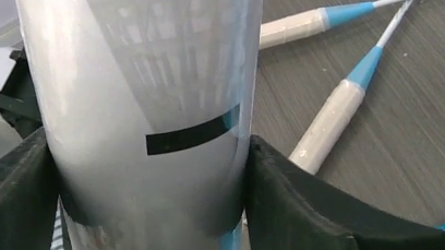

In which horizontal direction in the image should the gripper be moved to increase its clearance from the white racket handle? left
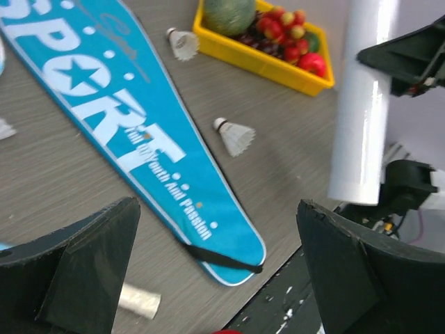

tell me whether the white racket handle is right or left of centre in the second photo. left
